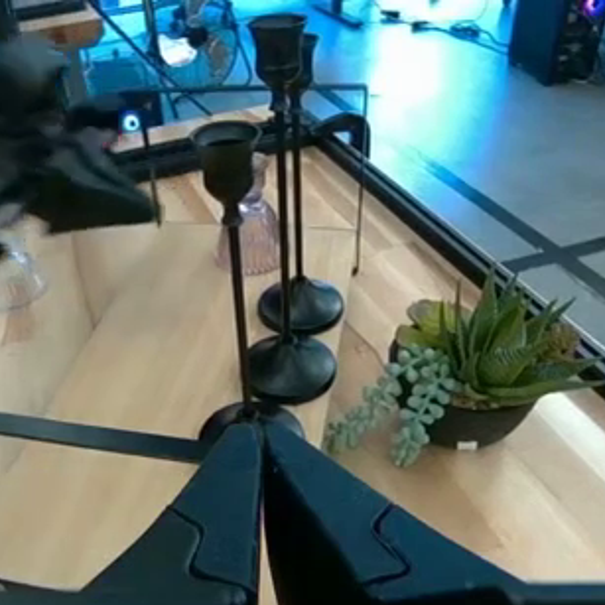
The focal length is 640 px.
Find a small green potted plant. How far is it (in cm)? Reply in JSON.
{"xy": [481, 357], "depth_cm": 39.2}
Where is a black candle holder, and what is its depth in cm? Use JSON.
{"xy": [223, 140], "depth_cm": 35.9}
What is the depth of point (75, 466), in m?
0.42
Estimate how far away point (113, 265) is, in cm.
69.0
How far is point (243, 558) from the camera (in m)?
0.06
